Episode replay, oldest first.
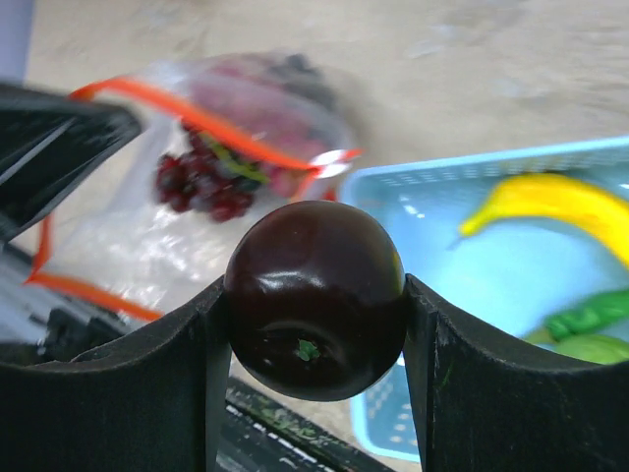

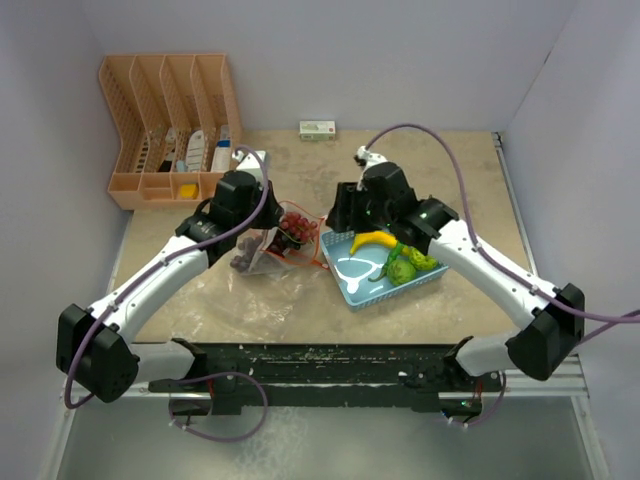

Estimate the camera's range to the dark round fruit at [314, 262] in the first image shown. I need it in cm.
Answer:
11.1 cm
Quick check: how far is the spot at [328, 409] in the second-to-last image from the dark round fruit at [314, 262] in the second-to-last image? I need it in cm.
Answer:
32.4 cm
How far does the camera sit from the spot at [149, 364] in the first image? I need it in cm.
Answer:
7.1 cm
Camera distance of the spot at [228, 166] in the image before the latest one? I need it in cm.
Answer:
28.9 cm
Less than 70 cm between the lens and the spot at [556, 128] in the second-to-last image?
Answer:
yes
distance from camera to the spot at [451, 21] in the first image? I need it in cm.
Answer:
31.7 cm
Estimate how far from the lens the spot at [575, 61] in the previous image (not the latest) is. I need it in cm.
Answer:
28.5 cm
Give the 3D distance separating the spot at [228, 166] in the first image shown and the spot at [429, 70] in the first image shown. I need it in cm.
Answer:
18.9 cm
